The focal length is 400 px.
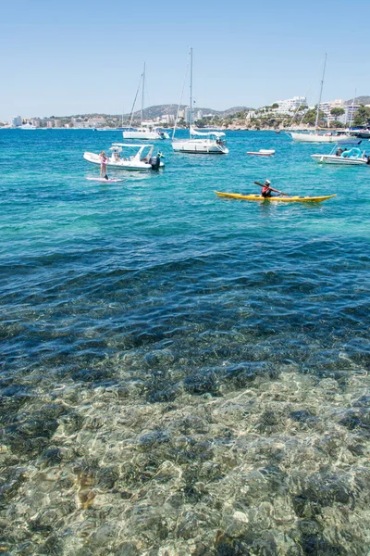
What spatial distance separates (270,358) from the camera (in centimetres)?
1060

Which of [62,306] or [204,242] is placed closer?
[62,306]

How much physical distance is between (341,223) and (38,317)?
805 inches

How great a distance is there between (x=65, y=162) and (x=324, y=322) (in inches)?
2178

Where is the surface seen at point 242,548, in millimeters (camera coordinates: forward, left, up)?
(5867, -850, -3966)

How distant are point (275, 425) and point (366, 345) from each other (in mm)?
4532

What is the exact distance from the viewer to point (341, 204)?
3209 cm

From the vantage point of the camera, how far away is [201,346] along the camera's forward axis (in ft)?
36.6

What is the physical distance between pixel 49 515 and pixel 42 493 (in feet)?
1.55

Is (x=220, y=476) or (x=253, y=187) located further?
(x=253, y=187)

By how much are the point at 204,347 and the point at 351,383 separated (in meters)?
3.80

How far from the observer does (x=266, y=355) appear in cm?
1072

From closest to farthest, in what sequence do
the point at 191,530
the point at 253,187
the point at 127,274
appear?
1. the point at 191,530
2. the point at 127,274
3. the point at 253,187

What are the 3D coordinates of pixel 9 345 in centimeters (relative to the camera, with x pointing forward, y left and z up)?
(1120, 492, -188)

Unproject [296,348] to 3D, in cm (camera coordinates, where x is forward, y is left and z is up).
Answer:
(1103, -308, -196)

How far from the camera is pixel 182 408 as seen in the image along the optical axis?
877 cm

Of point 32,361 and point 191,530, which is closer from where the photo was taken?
point 191,530

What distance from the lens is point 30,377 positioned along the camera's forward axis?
9.77 metres

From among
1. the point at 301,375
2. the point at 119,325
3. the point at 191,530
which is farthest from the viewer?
the point at 119,325

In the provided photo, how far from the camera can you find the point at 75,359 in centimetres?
1055

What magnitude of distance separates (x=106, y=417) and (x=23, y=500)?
7.43 feet

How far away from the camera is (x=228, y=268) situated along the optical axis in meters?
17.3

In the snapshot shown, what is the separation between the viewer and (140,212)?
2788 centimetres
